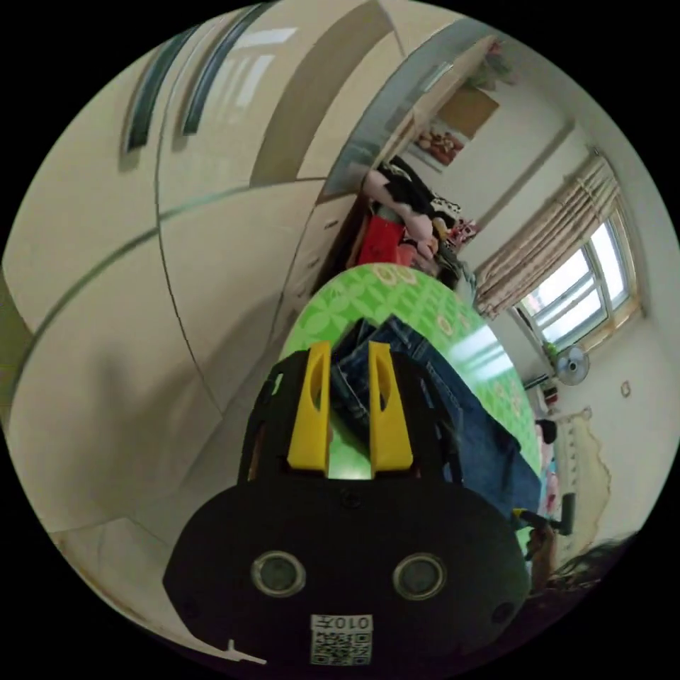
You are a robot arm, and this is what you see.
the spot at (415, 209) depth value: 29 inches
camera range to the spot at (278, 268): 22 inches
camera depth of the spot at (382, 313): 17 inches
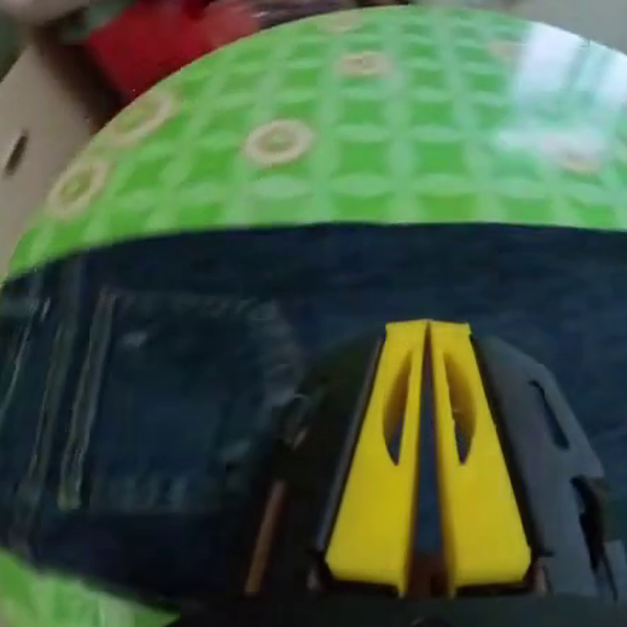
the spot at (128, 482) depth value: 10 inches
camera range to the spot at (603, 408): 9 inches
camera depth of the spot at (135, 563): 9 inches
